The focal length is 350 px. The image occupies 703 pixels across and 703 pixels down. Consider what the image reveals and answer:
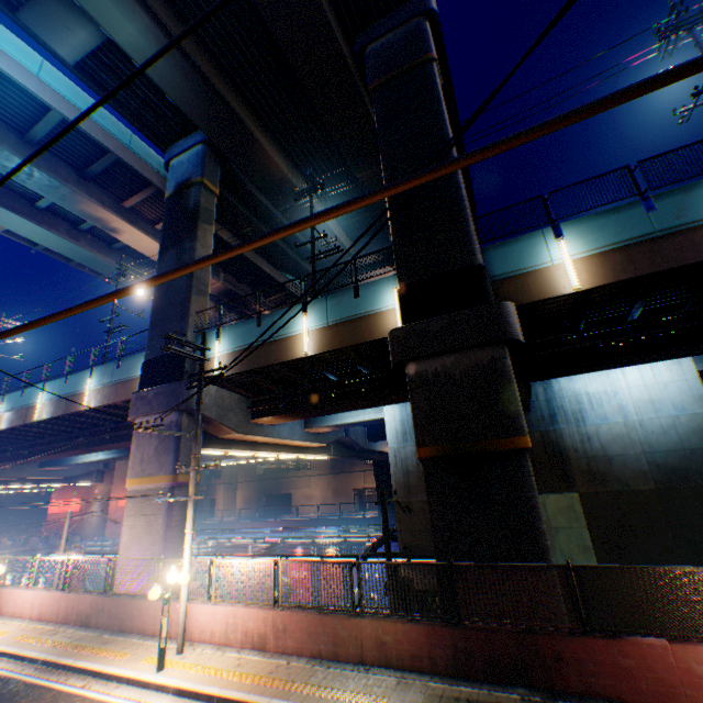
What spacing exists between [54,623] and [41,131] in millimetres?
24887

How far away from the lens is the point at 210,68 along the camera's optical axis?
18.5 metres

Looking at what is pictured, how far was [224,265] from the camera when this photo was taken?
33.8 metres

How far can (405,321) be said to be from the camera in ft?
41.1

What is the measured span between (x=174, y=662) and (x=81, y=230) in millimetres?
30378

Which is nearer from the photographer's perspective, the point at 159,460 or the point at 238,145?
the point at 159,460

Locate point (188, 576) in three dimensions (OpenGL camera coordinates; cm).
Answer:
(-464, -640, -1001)

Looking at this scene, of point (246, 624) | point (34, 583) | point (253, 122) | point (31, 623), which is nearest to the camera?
point (246, 624)

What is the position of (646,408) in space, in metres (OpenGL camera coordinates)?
(13.84, -2.66, -16.50)

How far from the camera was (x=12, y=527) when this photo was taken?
65.6 metres

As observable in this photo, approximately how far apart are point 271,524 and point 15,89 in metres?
37.5

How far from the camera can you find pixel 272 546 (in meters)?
22.8

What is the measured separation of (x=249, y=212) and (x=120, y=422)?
17.6 m

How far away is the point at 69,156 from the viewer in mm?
22078

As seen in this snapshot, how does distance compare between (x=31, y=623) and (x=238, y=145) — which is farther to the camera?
(x=238, y=145)

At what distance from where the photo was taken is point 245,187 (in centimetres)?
2434

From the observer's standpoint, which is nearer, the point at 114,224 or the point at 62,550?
the point at 62,550

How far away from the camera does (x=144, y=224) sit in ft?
88.8

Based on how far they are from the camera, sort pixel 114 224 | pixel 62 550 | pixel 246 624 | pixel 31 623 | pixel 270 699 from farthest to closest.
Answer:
pixel 114 224 > pixel 62 550 > pixel 31 623 > pixel 246 624 > pixel 270 699

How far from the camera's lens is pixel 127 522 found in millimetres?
15547

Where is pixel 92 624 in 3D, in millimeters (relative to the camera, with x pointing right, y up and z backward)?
(-9257, -9768, -12578)

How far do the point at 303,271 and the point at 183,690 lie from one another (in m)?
29.5

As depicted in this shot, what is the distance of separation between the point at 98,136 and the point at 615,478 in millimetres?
33644
